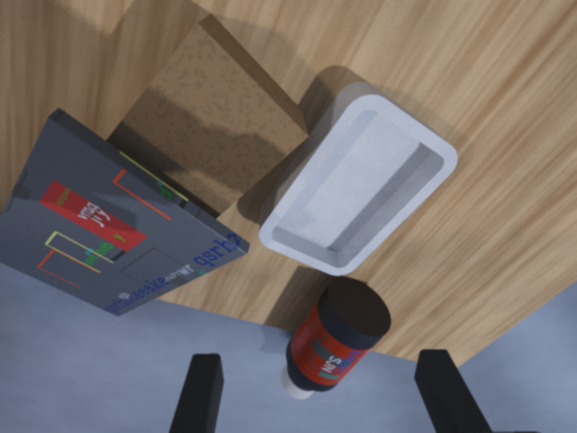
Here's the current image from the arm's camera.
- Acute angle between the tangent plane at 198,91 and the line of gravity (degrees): 90 degrees
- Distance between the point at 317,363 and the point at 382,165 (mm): 138 mm
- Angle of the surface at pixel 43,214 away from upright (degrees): 73 degrees
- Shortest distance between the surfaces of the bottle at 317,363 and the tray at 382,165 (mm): 17 mm
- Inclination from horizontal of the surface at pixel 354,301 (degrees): 90 degrees
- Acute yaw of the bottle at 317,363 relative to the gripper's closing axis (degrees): 66 degrees
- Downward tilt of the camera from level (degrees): 54 degrees
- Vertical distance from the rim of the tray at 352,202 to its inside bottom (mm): 15 mm
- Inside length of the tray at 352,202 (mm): 86 mm
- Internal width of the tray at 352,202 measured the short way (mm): 53 mm
